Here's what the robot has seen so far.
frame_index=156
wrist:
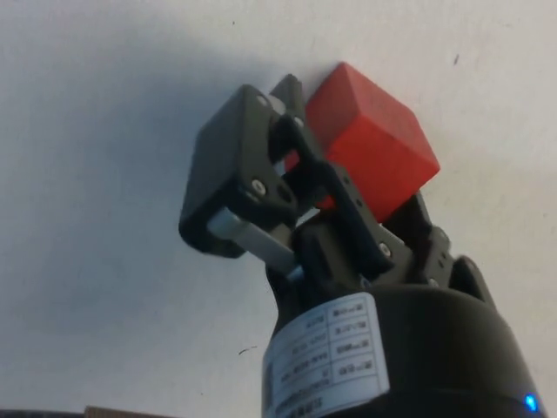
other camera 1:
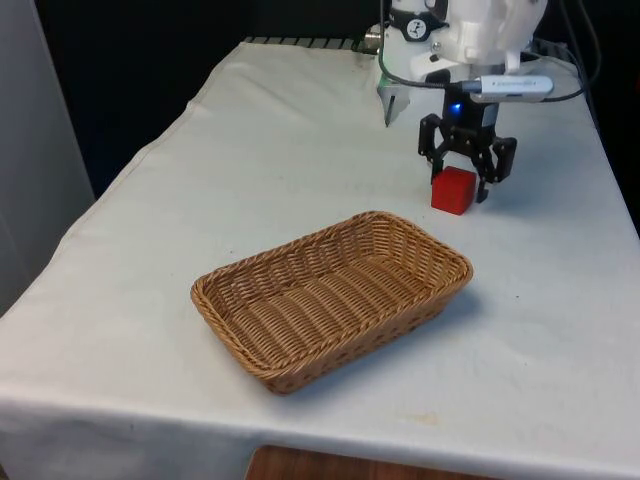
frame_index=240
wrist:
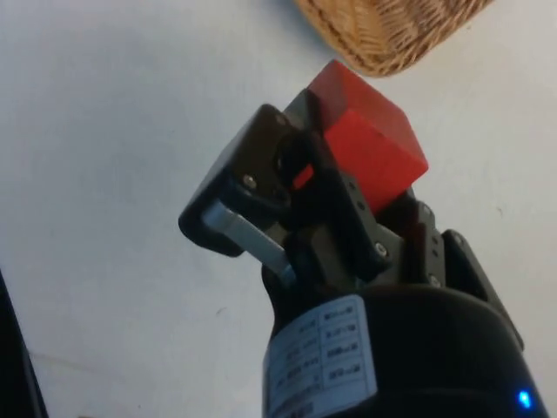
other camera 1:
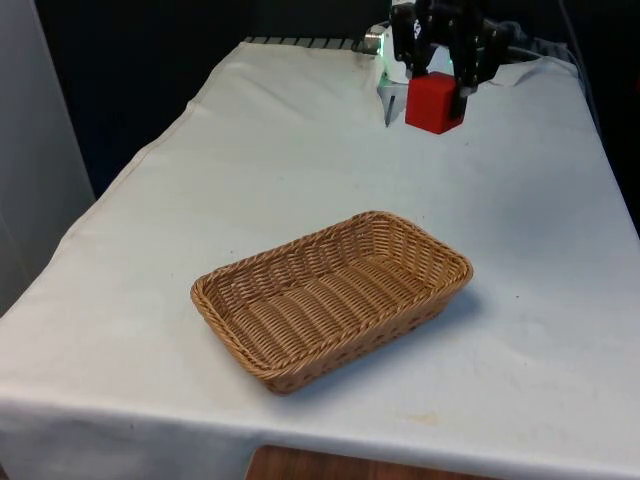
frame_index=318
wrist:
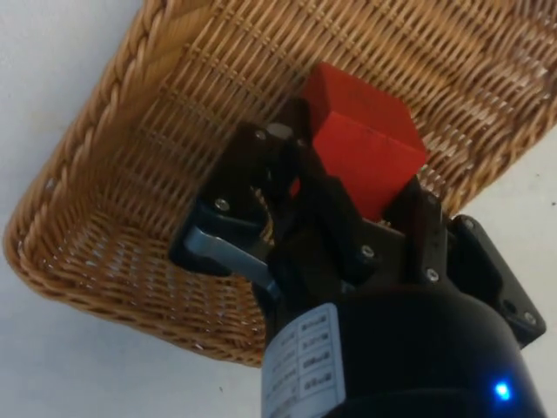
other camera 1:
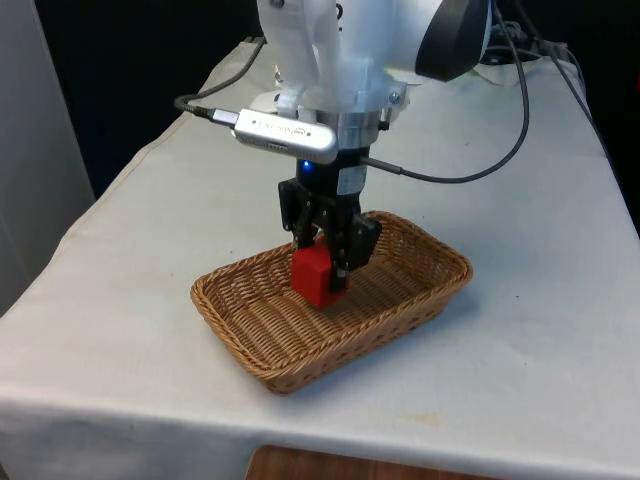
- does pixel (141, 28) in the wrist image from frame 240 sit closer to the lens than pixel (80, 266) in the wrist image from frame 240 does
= Yes
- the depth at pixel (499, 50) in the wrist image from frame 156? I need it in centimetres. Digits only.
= 25.4
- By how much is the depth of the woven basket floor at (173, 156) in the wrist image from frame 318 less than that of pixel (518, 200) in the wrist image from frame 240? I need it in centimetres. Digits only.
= 27.8
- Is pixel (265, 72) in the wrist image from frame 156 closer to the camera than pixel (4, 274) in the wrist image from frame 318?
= Yes
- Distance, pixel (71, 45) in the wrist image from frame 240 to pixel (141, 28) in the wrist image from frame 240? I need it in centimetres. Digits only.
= 6.0
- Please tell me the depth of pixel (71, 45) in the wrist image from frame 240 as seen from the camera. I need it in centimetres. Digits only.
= 43.7
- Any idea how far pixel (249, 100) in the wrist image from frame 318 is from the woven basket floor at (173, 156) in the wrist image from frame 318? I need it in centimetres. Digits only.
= 5.4
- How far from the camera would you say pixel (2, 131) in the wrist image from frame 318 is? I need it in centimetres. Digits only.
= 29.8
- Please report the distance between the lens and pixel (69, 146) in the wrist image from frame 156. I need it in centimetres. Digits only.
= 27.7
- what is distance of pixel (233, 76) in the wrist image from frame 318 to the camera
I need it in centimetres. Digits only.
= 28.2
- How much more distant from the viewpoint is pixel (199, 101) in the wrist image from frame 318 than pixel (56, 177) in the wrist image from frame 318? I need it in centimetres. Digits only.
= 4.1
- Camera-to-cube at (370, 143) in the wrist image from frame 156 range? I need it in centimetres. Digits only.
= 22.2
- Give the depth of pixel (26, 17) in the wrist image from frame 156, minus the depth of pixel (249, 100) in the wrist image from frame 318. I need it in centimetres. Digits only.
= -5.6
